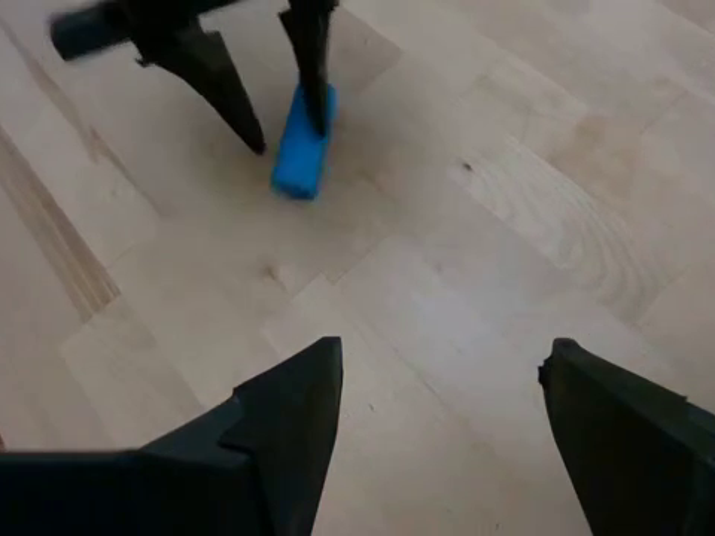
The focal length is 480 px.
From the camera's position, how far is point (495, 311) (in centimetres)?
25.0

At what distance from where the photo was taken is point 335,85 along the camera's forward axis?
0.325 meters

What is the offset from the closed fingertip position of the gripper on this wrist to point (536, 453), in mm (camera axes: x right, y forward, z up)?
(65, 115, -69)

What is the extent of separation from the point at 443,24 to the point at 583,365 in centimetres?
30.4

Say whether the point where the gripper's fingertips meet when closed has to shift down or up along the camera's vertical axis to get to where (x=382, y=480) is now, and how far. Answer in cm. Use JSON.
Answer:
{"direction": "down", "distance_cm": 8.4}

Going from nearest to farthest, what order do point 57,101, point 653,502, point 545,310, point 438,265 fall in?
1. point 653,502
2. point 545,310
3. point 438,265
4. point 57,101

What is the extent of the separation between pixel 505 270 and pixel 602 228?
5.9 cm

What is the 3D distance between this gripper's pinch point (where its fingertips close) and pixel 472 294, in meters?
0.155

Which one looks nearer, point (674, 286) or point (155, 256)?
point (674, 286)

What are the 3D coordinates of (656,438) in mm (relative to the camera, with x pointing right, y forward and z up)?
(42, 63, -24)

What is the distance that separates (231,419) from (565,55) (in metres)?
0.318

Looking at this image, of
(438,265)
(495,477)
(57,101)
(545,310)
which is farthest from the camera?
(57,101)

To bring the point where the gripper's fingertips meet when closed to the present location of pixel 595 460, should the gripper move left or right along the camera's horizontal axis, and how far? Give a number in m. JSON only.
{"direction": "right", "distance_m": 0.020}

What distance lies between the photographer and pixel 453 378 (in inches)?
9.56

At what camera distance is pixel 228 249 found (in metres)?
0.296

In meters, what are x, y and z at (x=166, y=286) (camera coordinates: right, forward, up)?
(-0.112, 0.295, -0.011)

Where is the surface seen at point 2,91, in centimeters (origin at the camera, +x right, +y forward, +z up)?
(-26.3, 38.3, 13.1)

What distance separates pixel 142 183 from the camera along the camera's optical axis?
1.070ft

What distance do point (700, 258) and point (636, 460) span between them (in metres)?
0.223

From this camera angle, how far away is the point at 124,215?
32.0 centimetres

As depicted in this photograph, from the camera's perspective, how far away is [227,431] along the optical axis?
6.4cm

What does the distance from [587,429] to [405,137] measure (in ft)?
0.804

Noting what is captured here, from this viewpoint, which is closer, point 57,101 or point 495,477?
point 495,477

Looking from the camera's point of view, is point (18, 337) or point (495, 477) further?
point (18, 337)

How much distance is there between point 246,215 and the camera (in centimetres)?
30.2

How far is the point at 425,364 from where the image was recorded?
0.815ft
